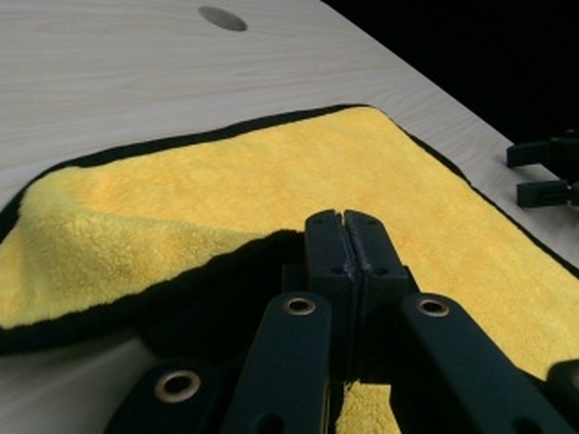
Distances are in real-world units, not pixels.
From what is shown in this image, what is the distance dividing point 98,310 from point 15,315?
0.03 metres

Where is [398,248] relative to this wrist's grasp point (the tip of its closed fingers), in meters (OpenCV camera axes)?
(0.055, 0.012, 0.132)

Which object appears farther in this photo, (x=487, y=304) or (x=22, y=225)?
(x=487, y=304)

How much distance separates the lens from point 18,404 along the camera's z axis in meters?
0.12

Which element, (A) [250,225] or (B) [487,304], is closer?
(A) [250,225]

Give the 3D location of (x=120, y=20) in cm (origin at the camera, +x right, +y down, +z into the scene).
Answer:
(-13.5, -15.7, 31.7)

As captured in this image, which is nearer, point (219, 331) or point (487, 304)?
point (219, 331)

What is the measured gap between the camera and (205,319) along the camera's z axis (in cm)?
15.6

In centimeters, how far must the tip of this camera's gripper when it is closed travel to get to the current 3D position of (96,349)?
9.3

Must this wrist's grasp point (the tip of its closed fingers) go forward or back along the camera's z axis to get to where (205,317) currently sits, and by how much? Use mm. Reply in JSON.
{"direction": "forward", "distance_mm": 43}

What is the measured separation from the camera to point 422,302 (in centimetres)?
7.2

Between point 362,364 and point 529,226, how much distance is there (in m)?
0.33

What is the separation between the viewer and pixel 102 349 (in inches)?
5.42

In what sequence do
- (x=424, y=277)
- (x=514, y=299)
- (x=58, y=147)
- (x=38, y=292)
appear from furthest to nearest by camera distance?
(x=514, y=299), (x=424, y=277), (x=58, y=147), (x=38, y=292)

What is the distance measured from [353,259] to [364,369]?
0.077 ft

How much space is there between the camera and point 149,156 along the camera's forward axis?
0.22 meters

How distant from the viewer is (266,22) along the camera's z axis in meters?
0.44

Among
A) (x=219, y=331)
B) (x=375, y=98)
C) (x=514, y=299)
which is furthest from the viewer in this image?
(x=375, y=98)

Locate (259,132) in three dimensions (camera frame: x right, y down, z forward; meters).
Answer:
(-0.021, -0.059, 0.276)

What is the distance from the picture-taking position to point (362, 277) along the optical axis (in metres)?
0.08

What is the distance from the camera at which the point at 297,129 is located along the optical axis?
29.8cm

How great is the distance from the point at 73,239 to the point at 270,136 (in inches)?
6.52

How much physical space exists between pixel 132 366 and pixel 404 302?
110mm

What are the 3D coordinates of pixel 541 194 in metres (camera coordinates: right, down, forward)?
(0.226, -0.020, 0.340)

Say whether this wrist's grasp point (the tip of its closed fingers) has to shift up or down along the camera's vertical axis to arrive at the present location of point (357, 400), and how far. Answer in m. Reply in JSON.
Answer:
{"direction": "down", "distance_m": 0.070}

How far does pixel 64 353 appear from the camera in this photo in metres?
0.14

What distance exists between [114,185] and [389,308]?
16.0 cm
